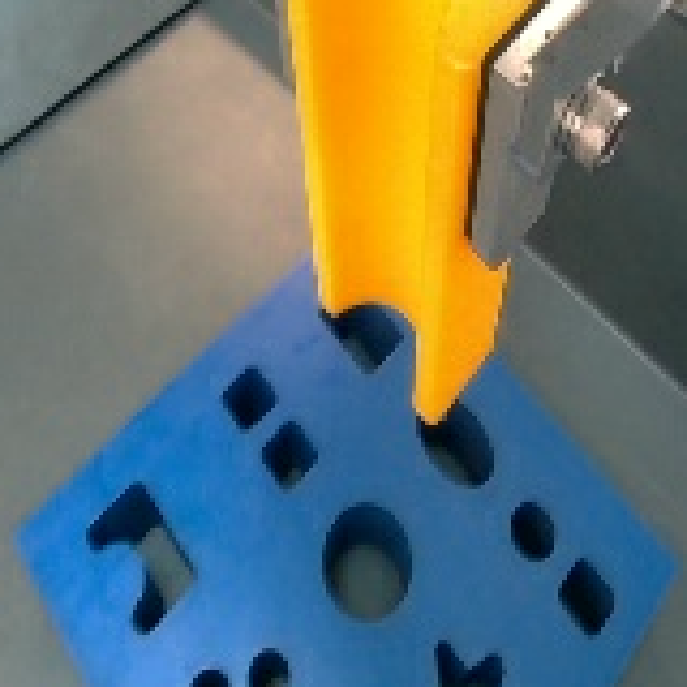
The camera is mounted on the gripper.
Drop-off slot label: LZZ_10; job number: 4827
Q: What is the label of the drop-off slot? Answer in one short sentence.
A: The drop-off slot label is LZZ_10.
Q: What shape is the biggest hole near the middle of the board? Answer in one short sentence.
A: The biggest hole near the middle is round.
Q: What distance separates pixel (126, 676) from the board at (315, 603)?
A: approximately 0.085 meters
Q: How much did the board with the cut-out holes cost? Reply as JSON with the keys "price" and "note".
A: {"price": null, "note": "The photo doesn't show what the board cost, so I can't tell."}
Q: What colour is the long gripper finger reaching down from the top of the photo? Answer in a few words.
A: Bright yellow-orange.
